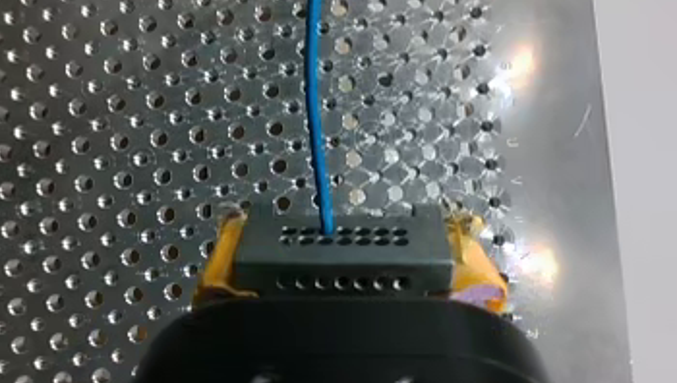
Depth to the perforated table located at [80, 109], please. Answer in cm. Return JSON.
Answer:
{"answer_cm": 32.0}
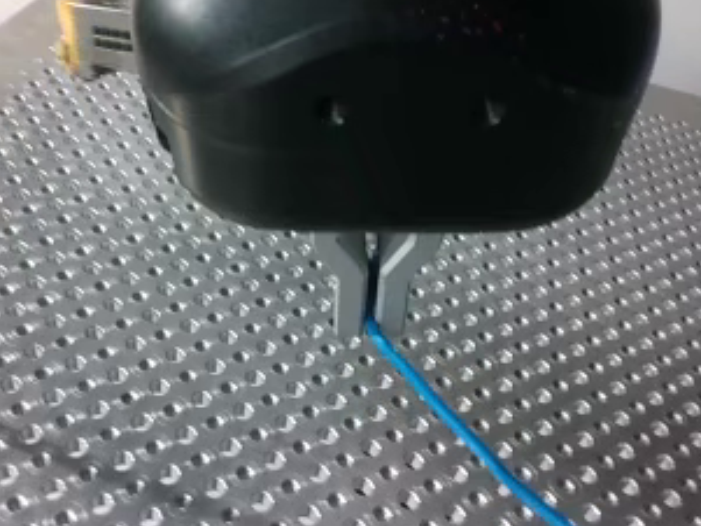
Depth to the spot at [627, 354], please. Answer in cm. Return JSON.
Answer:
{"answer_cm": 40.3}
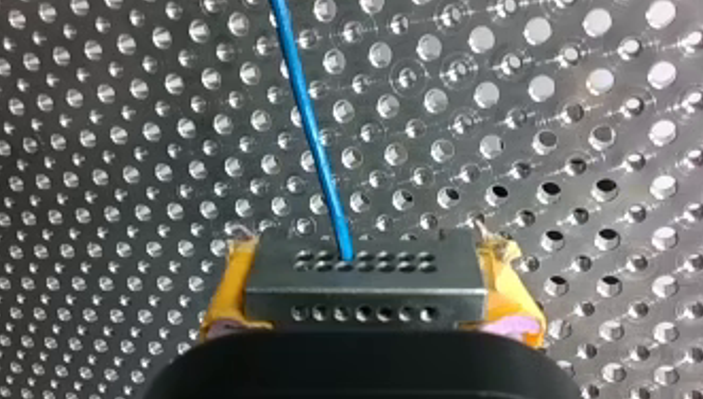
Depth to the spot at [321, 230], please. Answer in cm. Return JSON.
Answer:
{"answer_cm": 29.0}
